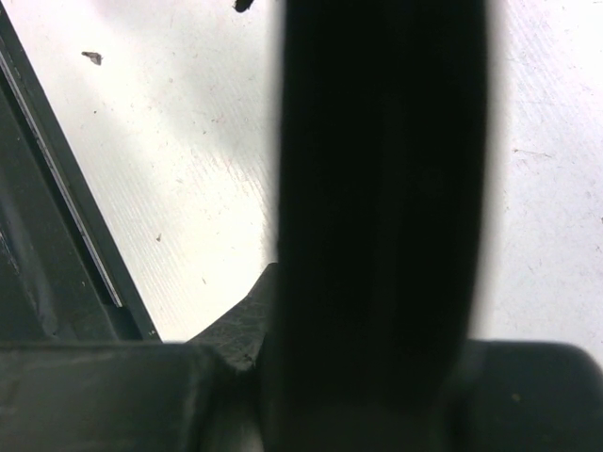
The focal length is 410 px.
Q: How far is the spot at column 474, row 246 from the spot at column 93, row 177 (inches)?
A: 11.7 inches
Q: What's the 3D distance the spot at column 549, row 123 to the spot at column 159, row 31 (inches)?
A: 11.4 inches
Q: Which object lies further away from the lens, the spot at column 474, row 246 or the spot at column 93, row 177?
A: The spot at column 93, row 177
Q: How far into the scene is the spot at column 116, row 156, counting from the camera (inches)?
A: 13.0 inches
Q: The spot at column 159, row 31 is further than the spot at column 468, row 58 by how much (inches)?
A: 2.1 inches
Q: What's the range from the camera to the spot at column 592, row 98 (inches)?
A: 9.8 inches
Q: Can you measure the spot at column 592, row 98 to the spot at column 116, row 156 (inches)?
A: 13.3 inches
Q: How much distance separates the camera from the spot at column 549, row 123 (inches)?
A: 10.0 inches
